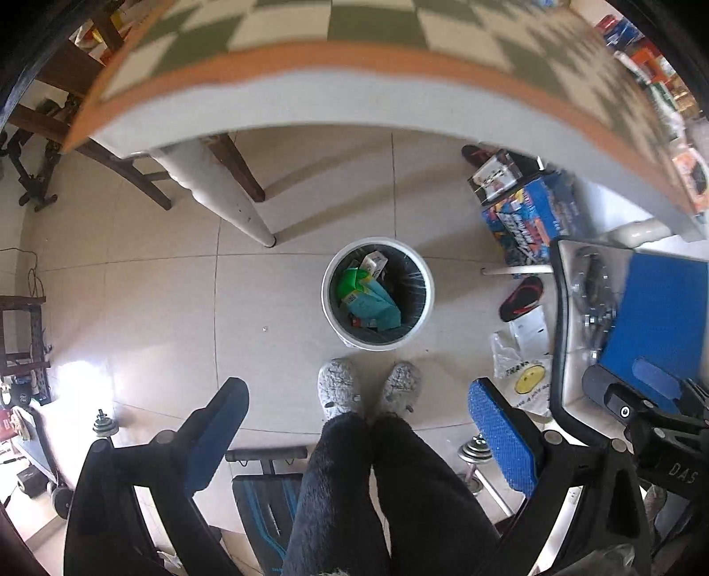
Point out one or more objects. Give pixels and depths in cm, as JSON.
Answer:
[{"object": "bin", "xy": [329, 305], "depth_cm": 58.2}, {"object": "desk", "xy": [355, 95], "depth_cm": 14.9}]

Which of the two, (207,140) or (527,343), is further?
(527,343)

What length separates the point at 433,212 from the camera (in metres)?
0.885

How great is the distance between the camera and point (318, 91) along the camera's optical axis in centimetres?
14.3

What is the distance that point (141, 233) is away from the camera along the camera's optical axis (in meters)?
0.798

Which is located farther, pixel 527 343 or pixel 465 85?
pixel 527 343

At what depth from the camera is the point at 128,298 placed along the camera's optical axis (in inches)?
31.00

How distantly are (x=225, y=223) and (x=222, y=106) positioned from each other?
78.2 centimetres

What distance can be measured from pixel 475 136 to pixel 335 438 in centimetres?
64.7

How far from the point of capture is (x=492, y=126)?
17.1 centimetres

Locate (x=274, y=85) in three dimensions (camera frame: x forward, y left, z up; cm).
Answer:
(13.1, 5.4, 14.3)

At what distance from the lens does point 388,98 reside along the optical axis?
0.500 feet

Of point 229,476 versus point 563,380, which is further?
point 229,476

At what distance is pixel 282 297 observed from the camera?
841mm

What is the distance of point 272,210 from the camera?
0.845m

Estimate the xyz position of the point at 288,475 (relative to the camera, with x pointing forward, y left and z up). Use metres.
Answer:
(0.758, 0.226, -0.584)

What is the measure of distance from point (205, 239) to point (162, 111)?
2.616 ft

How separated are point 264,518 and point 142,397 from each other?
657 millimetres
